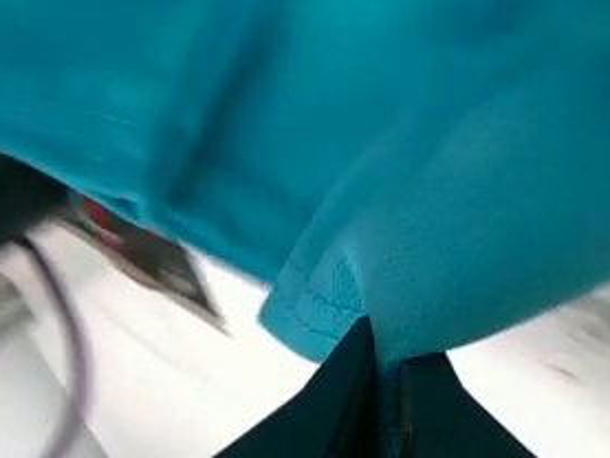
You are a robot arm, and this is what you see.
Measured from the camera, the spot at pixel [109, 56] sits behind the spot at pixel [556, 146] by 0.067 m.
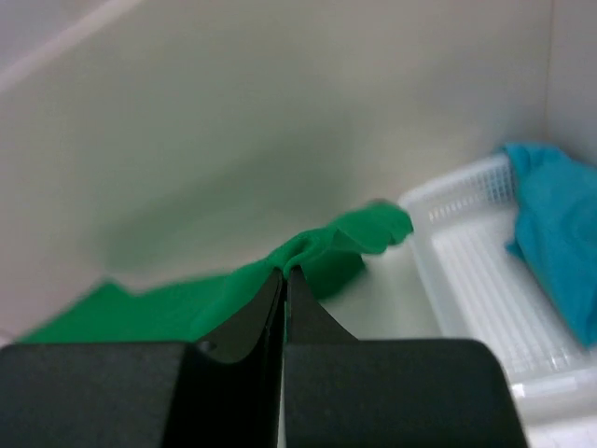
Measured from the camera, the spot at pixel [563, 170] sits behind the spot at pixel [74, 17] by 0.137 m.
